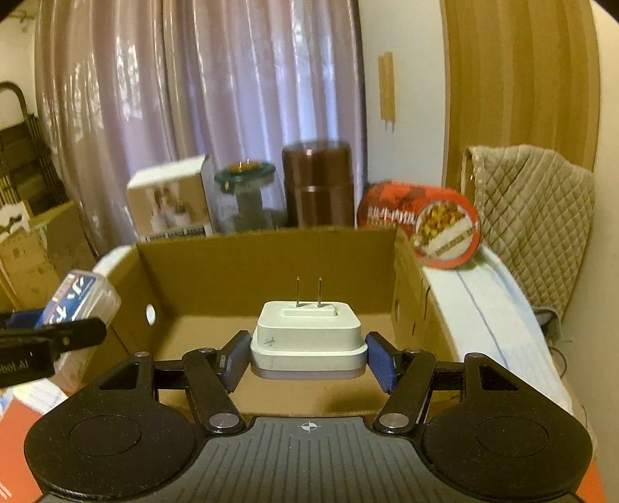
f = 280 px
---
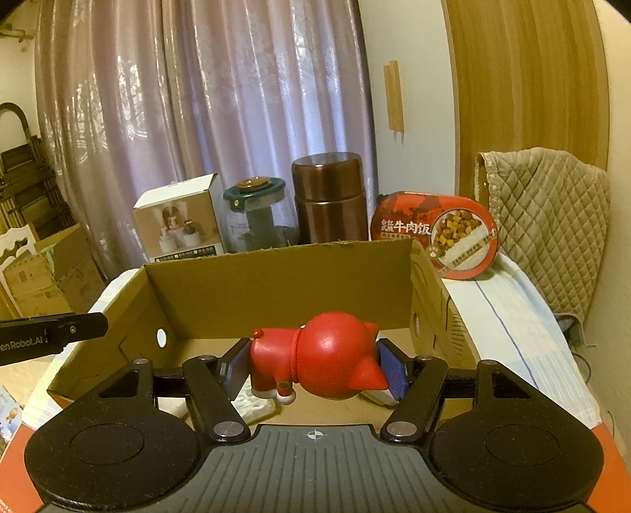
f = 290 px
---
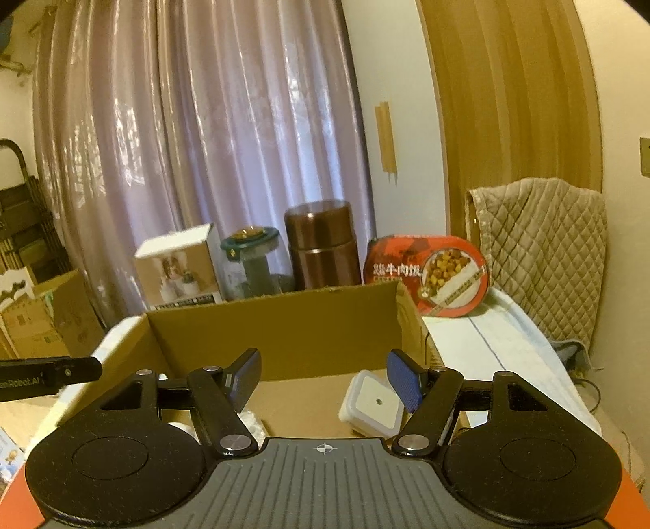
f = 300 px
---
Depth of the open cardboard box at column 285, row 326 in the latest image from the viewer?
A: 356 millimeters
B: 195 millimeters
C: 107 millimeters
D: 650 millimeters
A
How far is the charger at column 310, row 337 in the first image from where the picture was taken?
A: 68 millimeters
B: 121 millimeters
B
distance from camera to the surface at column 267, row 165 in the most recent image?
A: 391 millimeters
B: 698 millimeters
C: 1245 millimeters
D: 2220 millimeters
C
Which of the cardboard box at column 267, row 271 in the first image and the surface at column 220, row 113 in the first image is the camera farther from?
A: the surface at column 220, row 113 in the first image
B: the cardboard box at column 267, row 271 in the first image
A
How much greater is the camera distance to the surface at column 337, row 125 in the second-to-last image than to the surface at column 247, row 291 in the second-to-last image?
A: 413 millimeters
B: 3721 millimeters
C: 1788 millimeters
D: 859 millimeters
D
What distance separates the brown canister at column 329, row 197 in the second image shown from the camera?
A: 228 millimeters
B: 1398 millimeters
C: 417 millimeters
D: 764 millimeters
C
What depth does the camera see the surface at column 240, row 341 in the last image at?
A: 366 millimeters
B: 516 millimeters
A
